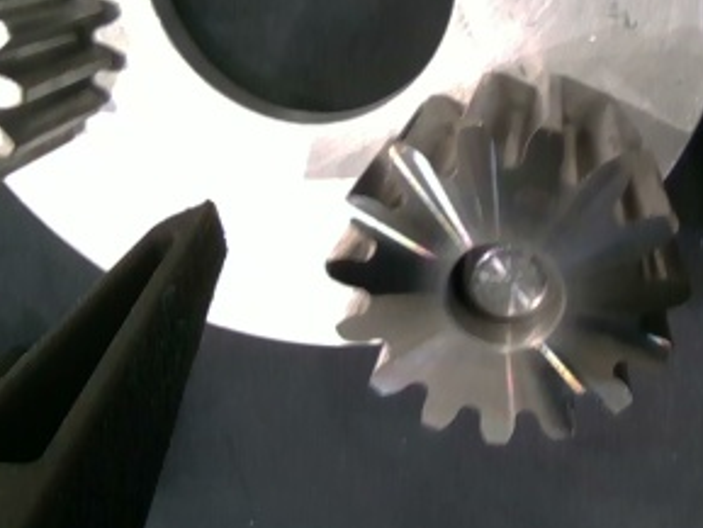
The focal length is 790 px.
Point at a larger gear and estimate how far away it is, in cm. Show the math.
Location: (504, 254)
Opposite edges: (344, 332), (665, 198)
Span in pixels = √((665 − 344)² + (332 − 198)²) = 348 px
Real span ≈ 4.6 cm
Distance = focal length × real span / span in pixels = 790 × 4.6 / 348 = 10.4 cm
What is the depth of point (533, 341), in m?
0.10
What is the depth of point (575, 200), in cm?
9.7
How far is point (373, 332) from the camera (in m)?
0.11
